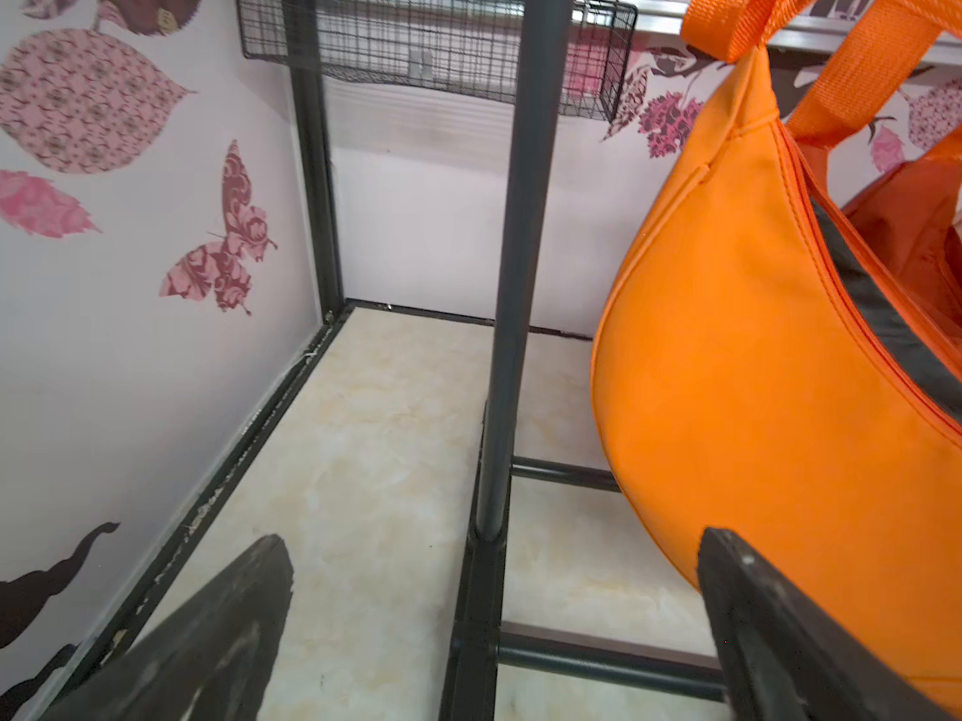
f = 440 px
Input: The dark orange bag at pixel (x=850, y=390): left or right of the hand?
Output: Right.
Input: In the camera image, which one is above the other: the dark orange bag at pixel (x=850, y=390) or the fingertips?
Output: The dark orange bag at pixel (x=850, y=390).
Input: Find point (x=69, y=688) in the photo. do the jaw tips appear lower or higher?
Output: Higher.
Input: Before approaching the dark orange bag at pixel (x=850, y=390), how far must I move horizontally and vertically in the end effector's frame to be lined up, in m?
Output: 0.174 m to the right, 0.036 m down.
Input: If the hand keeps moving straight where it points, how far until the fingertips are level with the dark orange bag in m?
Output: 0.109 m.
